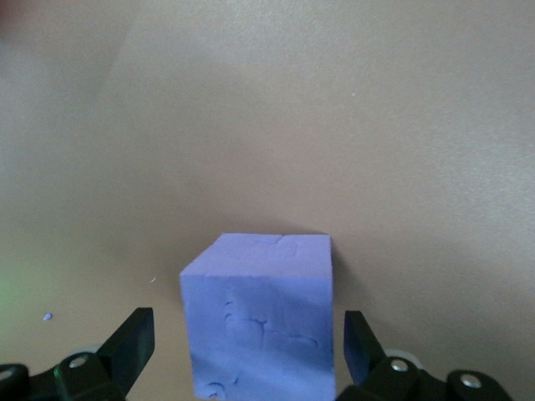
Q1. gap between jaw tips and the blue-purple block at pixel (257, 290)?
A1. Close to 5.2 centimeters.

